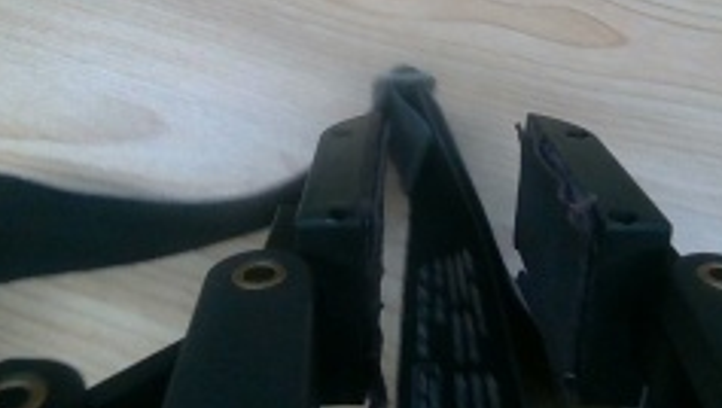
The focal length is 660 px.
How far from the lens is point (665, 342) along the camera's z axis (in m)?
0.072

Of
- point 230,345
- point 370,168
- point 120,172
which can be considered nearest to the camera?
point 230,345

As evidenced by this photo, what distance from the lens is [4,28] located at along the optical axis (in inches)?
6.72

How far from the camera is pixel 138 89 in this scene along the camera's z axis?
16.2cm

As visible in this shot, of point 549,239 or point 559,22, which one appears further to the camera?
point 559,22

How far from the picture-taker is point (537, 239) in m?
0.095

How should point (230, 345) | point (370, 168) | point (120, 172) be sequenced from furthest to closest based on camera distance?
point (120, 172) > point (370, 168) > point (230, 345)

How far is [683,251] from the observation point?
5.49 inches

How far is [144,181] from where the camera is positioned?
153mm

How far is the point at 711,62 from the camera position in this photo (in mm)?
156

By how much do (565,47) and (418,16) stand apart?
0.037m

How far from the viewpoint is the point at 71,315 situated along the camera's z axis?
0.142 metres

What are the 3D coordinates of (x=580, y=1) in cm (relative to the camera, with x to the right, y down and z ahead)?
(5.7, -5.2, 16.5)

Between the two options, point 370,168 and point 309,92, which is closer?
point 370,168

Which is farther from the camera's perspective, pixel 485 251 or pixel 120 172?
pixel 120 172

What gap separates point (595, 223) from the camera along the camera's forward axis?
0.076 metres

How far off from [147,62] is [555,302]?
0.395 ft

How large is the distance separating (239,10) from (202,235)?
62mm

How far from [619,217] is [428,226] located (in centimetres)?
2.9

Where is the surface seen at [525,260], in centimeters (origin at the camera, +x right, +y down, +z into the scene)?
(2.6, 0.9, 10.4)

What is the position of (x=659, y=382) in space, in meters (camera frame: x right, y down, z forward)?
(0.033, 0.019, 0.073)

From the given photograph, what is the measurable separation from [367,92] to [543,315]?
3.23 inches

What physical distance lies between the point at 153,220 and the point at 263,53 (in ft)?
0.166
